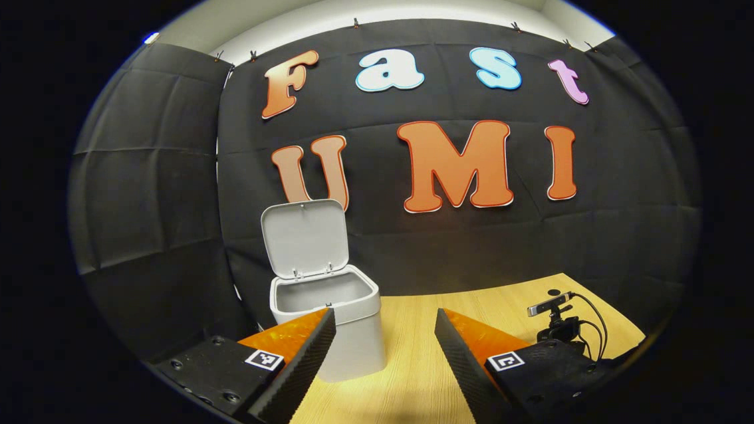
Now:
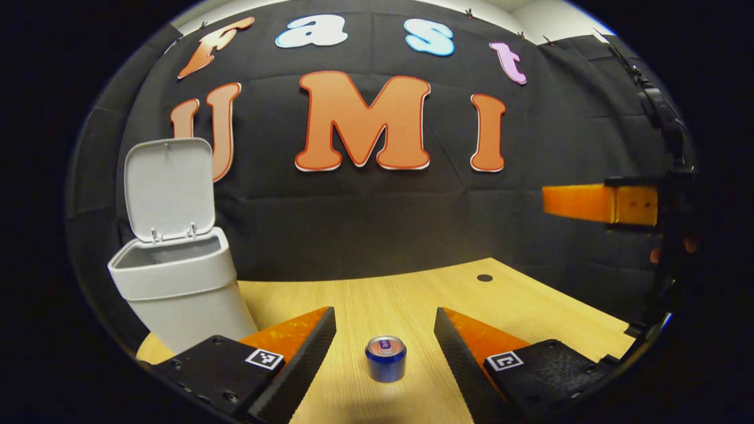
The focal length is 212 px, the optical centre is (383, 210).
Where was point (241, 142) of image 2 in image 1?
[353, 188]
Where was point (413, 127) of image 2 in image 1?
[500, 169]
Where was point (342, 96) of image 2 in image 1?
[436, 145]
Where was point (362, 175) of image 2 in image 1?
[459, 212]
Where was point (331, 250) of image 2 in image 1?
[433, 272]
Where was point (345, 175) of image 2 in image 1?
[445, 214]
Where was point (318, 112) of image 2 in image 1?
[419, 162]
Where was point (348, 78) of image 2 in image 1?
[439, 127]
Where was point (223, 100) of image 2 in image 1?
[330, 151]
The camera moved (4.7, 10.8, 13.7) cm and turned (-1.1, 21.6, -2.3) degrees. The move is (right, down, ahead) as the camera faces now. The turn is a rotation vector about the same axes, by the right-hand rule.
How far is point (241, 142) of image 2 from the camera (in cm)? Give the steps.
Match in image 1: (353, 188)
Lens distortion: too large to triangulate
Depth ≈ 47.7 cm
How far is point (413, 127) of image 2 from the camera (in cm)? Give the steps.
Match in image 1: (500, 169)
Lens distortion: too large to triangulate
Depth ≈ 52.8 cm
